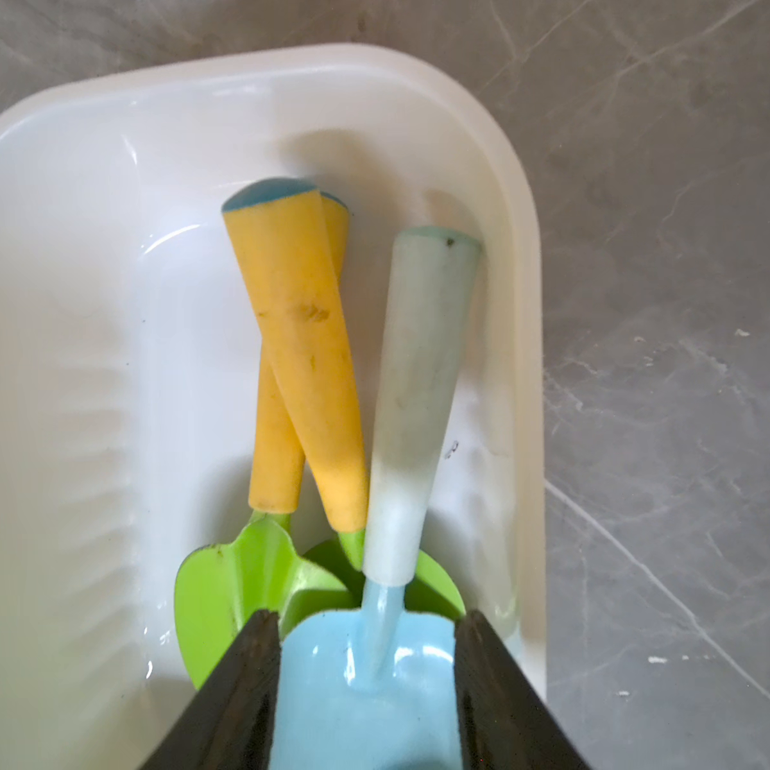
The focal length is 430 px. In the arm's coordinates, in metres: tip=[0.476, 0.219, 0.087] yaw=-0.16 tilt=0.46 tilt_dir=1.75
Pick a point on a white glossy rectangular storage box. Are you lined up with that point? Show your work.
White glossy rectangular storage box: at (29, 400)
Where the gripper would land: (381, 556)
Error right in the image ~ -0.116 m
Error up in the image ~ 0.044 m
Image right, in the arm's axes = (cos(yaw), sin(yaw)) = (cos(-0.16), sin(-0.16)) = (0.987, -0.159)
Image up, in the arm's axes = (-sin(yaw), cos(yaw)) = (0.159, 0.987)
Move = error right * image right + error up * image up = -0.116 * (0.987, -0.159) + 0.044 * (0.159, 0.987) = (-0.107, 0.062) m
New position = tip + move = (0.476, 0.219) + (-0.107, 0.062) = (0.369, 0.281) m
Distance to move = sqrt((-0.107)**2 + 0.062**2) = 0.124 m
Lined up (within 0.02 m)? 0.124 >= 0.02, so no
